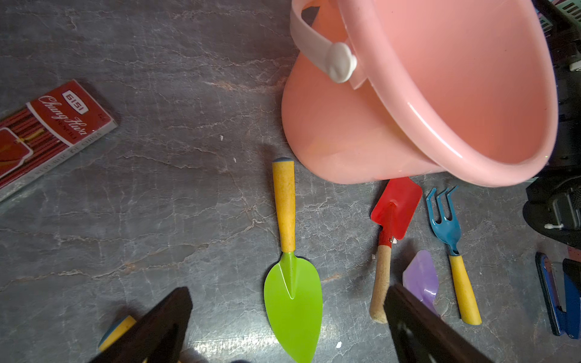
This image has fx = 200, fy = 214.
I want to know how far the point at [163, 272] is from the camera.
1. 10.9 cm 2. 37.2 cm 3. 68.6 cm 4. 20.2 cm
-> 4
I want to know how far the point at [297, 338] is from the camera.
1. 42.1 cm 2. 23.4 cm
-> 2
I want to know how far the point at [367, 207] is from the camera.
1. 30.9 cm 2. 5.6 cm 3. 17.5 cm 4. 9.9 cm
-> 1
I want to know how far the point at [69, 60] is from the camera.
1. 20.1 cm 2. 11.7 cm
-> 1
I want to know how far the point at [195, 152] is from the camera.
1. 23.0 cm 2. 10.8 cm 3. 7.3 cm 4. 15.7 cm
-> 1
